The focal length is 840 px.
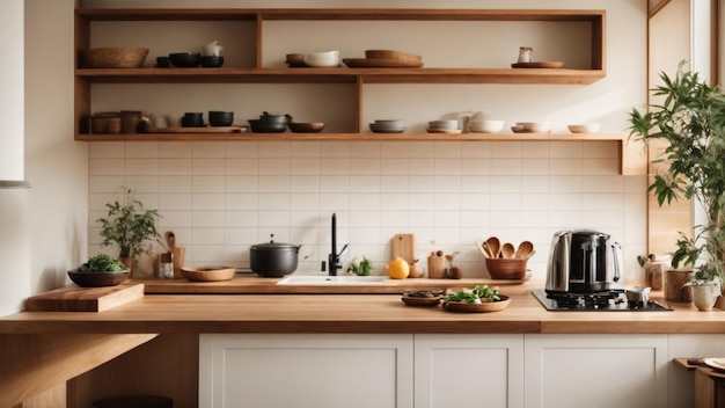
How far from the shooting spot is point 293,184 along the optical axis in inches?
213

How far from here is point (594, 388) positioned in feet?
12.3

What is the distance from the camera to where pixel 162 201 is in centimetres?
542

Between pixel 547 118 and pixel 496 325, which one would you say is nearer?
pixel 496 325

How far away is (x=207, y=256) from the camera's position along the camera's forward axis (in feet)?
17.8

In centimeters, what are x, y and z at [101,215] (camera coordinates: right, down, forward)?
(-168, 7, 540)

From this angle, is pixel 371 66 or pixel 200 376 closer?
pixel 200 376

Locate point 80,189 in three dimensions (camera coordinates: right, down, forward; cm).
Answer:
(-176, -9, 527)

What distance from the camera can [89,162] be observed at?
542 centimetres

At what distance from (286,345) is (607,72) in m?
2.88

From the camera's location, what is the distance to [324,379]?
12.2 feet

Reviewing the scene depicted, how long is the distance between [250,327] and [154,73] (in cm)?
207

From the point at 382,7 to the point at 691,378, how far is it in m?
2.87

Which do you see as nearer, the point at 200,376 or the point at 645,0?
the point at 200,376

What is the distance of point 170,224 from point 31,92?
1.17 metres

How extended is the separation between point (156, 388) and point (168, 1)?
2.42 m

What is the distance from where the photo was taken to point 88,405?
5133 millimetres

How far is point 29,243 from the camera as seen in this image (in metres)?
4.17

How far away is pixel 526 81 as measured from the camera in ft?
17.3

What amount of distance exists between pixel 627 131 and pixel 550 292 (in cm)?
143

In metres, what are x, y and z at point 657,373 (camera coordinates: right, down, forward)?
(1.31, 0.75, 3.75)
